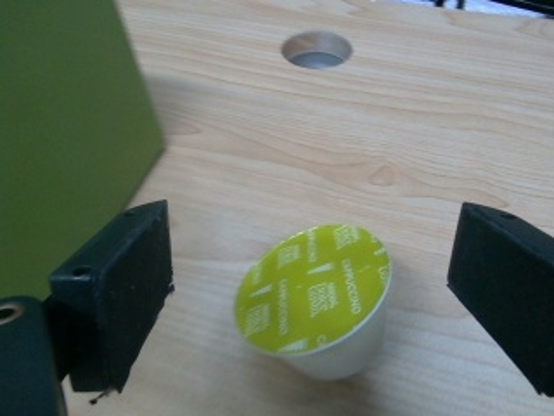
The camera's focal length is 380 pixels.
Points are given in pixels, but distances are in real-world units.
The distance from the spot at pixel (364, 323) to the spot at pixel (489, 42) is 9.7 inches.
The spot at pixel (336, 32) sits 11.0 inches from the camera.
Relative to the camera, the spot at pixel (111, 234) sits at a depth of 3.1 inches.
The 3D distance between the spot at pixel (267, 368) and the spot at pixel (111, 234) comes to 3.3 inches.
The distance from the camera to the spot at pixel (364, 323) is 4.6 inches.
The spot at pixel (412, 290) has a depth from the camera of 6.0 inches.
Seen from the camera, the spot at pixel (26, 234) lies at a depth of 5.1 inches.
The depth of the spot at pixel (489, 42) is 10.4 inches.
